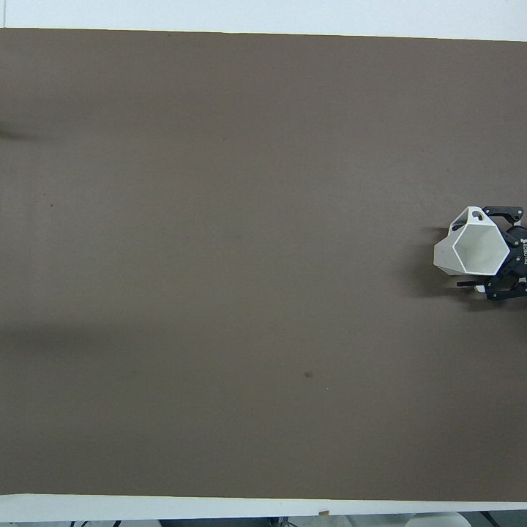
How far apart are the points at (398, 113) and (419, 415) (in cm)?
52.1
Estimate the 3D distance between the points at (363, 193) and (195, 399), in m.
0.455
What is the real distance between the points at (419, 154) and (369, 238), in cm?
17.6
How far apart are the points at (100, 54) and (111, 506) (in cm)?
77.2
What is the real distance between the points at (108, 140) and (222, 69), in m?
0.236
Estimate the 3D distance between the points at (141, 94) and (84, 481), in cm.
66.4
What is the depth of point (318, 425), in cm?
83.2
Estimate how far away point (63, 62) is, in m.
0.881
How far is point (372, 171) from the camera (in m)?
0.873
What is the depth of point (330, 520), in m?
1.464
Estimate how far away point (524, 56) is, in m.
0.884
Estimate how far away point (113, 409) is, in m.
0.837
